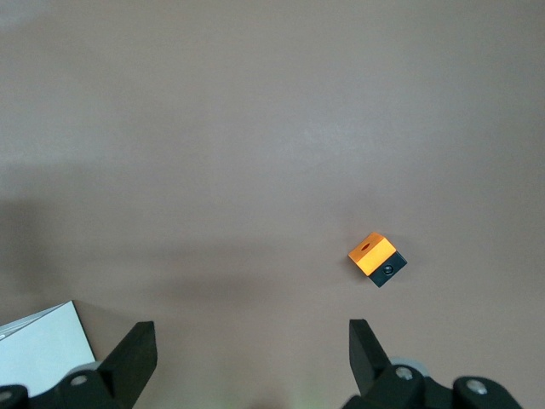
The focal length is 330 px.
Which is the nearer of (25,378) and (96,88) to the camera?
(25,378)

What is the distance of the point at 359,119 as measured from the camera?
654mm

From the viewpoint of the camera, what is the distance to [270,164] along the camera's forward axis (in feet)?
2.181

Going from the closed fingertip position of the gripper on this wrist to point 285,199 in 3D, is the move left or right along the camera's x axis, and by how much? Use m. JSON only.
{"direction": "right", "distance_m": 0.033}

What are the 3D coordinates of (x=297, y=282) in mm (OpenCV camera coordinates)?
(48, 159, 683)

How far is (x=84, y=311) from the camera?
69.4cm

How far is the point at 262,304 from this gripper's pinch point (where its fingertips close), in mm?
544

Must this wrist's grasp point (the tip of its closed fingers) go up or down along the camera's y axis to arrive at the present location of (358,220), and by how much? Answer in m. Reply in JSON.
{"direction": "up", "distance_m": 0.030}

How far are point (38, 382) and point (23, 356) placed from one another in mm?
51

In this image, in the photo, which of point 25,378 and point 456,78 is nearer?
point 25,378

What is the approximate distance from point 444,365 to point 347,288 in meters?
0.268

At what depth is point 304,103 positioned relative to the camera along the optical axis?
2.145 ft

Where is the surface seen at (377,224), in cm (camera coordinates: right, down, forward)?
(21.0, 3.8, 67.0)

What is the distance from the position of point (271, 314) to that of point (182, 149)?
38.7cm

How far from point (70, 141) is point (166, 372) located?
0.525 metres

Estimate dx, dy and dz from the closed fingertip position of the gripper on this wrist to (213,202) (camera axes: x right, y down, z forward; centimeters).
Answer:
(-11.4, -6.7, 50.9)

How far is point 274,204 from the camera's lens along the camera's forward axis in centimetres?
67.1

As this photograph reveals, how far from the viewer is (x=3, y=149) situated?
2.201ft

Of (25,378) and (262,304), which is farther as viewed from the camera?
(262,304)

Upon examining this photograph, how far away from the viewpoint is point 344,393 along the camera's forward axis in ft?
2.300

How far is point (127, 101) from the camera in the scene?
2.166 feet

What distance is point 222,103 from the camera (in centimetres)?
65.7

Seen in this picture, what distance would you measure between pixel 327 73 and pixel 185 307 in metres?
0.558

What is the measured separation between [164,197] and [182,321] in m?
0.265

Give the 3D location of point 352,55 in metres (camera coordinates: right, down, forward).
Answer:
(0.153, -0.295, 0.645)
